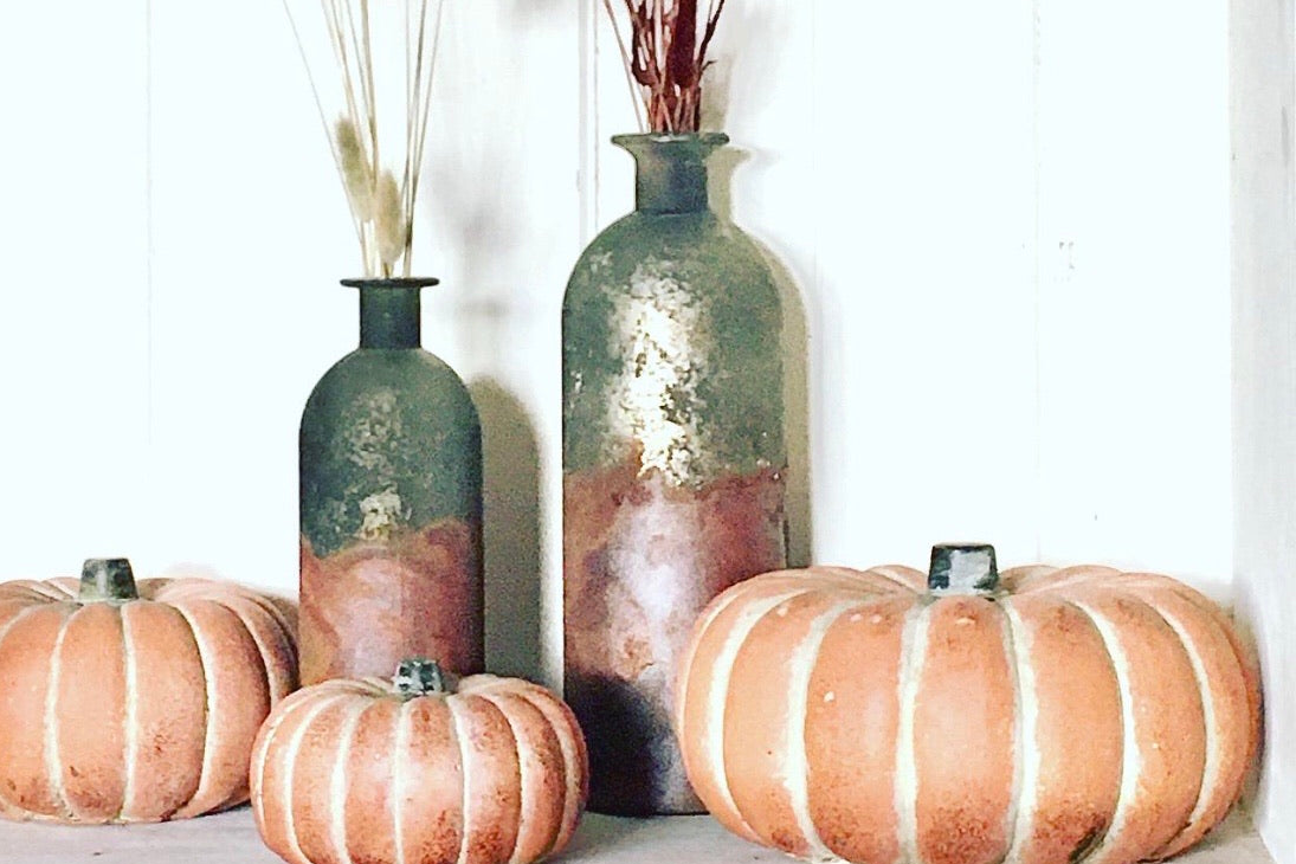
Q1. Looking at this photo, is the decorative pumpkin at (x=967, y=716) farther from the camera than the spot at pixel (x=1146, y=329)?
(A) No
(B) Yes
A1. (A)

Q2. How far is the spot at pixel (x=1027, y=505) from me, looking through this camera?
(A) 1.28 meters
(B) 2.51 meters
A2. (A)

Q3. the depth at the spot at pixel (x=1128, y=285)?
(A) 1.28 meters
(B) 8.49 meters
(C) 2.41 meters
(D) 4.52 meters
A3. (A)

